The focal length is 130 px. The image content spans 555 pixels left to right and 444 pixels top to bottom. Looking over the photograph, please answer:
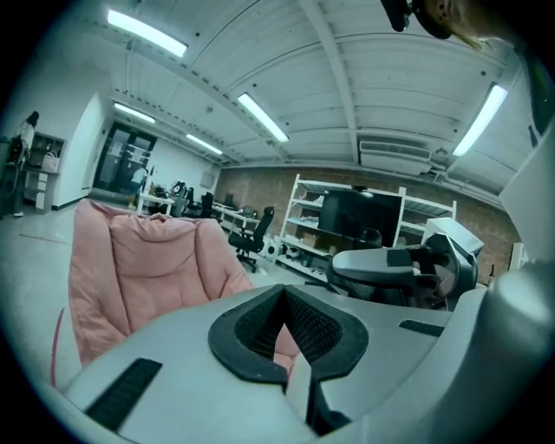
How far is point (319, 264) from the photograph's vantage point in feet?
8.335

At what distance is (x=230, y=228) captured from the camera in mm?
4059

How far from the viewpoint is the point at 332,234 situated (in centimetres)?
248.8

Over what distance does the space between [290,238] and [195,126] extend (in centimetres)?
417.6

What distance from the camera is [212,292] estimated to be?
501 millimetres

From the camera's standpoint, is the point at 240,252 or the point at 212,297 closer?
the point at 212,297

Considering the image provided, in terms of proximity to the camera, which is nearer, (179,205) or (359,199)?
(359,199)

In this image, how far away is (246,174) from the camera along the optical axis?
4704 millimetres

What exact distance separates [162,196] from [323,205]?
2.894m

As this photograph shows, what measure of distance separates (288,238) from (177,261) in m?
2.345

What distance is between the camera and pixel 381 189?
7.579 feet

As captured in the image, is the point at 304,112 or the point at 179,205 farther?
the point at 179,205

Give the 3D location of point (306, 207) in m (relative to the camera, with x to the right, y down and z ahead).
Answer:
(0.625, -0.323, 3.089)

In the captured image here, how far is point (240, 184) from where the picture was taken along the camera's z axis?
478.7cm

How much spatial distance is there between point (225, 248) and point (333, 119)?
2.601 meters

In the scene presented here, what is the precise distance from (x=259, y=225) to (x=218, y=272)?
5.862ft

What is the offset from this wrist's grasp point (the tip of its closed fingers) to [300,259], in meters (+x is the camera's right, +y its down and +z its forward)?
(0.425, 0.780, 2.639)

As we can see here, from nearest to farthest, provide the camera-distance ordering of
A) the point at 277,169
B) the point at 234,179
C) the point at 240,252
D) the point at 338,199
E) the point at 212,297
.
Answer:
1. the point at 212,297
2. the point at 338,199
3. the point at 240,252
4. the point at 277,169
5. the point at 234,179

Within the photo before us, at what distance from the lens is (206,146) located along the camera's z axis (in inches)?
136.07

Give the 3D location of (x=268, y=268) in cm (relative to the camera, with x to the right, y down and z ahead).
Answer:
(-23.0, 90.8, 243.1)

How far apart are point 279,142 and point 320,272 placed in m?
3.245

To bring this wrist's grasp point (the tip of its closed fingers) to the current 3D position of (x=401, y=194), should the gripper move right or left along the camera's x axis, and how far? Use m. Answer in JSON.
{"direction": "right", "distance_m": 1.838}

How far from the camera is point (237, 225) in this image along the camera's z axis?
4160 mm

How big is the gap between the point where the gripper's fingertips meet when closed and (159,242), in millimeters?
533

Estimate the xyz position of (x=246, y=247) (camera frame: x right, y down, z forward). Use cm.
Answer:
(-53.9, 42.4, 204.6)

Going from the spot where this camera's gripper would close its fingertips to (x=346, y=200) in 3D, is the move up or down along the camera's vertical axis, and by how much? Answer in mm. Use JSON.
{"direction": "up", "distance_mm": 384}

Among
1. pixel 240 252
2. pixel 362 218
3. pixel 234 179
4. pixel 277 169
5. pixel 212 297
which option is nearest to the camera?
pixel 212 297
